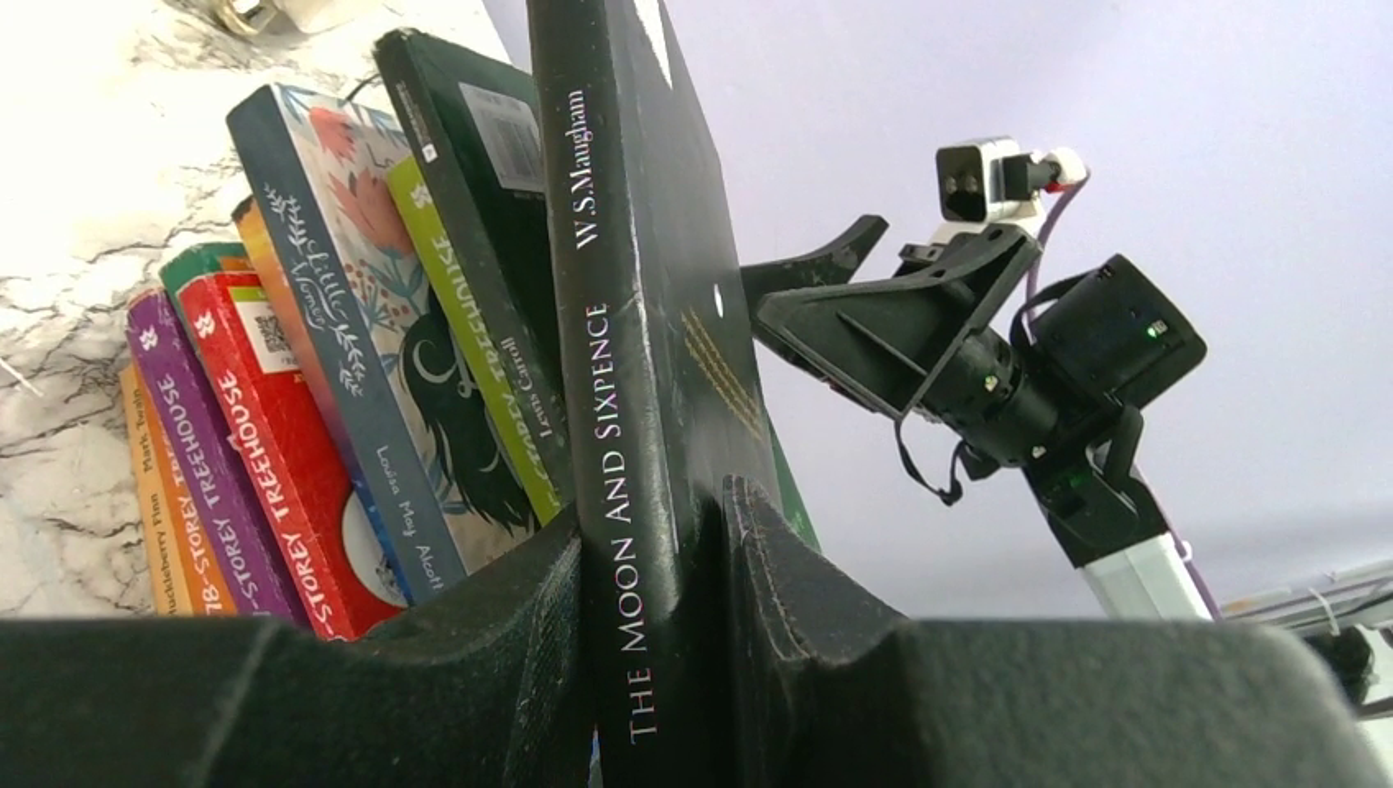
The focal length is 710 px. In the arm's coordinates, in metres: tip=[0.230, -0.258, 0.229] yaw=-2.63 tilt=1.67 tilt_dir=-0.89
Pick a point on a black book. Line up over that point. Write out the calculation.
Black book: at (664, 401)
Going straight down, the gripper lands at: (64, 749)
Gap right in the image ≈ -0.031 m, ignoring height (the point only appears right of the landing spot because of the viewpoint)
Gap up in the image ≈ -0.014 m, ignoring height (the point only appears above the landing spot because of the viewpoint)
Image right, in the arm's axes = (cos(yaw), sin(yaw)) = (cos(-2.63), sin(-2.63)) = (-0.872, -0.490)
Image up, in the arm's axes = (-sin(yaw), cos(yaw)) = (0.490, -0.872)
Move = gap right × image right + gap up × image up = -0.031 × (-0.872, -0.490) + (-0.014) × (0.490, -0.872) = (0.020, 0.027) m
New position = tip + move = (0.230, -0.258) + (0.020, 0.027) = (0.250, -0.231) m
Distance to move = √(0.020² + 0.027²) = 0.034 m
Already lined up (within 0.02 m)? 0.034 ≥ 0.02, so no
